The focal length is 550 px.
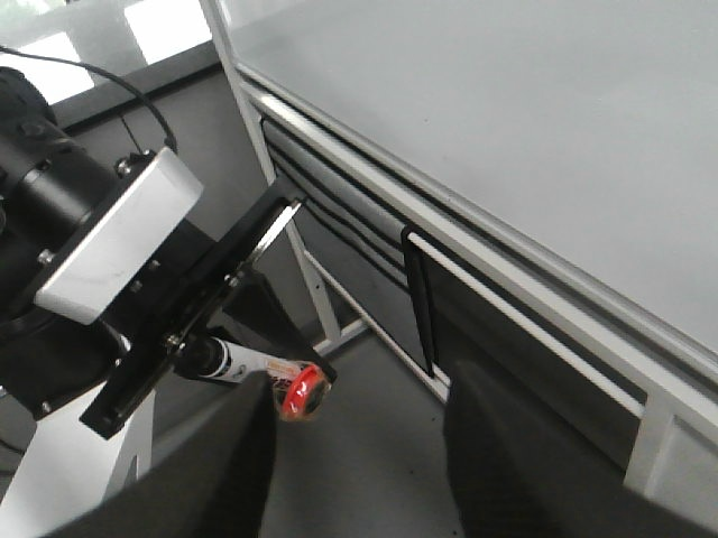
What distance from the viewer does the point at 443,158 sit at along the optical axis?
46.7cm

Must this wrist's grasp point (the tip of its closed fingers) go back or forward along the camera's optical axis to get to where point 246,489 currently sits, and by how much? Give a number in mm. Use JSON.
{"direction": "back", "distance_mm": 26}

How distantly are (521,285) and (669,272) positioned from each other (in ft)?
0.462

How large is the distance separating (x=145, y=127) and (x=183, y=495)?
0.937m

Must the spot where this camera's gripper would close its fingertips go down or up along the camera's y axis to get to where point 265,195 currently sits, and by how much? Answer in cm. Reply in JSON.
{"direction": "up", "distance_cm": 6.4}

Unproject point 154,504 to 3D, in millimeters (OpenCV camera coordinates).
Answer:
(-25, 30, 66)

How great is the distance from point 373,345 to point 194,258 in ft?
3.867

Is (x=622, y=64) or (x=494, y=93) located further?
(x=494, y=93)

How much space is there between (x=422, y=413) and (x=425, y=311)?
0.623 meters

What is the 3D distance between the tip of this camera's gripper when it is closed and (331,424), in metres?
1.221

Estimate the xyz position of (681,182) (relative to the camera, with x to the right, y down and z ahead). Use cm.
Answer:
(16.3, -3.9, 28.5)

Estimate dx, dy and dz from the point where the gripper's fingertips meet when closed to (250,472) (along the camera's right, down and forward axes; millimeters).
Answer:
(-20, 5, -23)

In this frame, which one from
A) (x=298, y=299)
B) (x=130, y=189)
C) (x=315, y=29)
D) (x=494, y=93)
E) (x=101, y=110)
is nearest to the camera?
(x=130, y=189)

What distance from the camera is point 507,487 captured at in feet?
0.270

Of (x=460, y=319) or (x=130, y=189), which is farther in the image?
(x=460, y=319)

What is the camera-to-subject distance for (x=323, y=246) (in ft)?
3.133

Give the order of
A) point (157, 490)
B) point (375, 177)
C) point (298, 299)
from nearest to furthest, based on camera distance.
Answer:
point (157, 490), point (375, 177), point (298, 299)

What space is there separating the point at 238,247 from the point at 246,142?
768 millimetres

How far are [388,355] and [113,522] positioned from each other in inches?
52.99

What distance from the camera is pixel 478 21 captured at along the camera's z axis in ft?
1.154

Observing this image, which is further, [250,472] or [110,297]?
[110,297]

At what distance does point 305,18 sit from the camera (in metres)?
0.561

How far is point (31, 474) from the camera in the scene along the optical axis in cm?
48.5

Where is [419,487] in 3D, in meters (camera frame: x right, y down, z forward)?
(0.115, 0.475, 1.144)

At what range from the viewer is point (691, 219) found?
0.291 metres

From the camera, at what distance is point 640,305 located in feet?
1.172

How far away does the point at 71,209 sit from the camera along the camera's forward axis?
26.0 cm
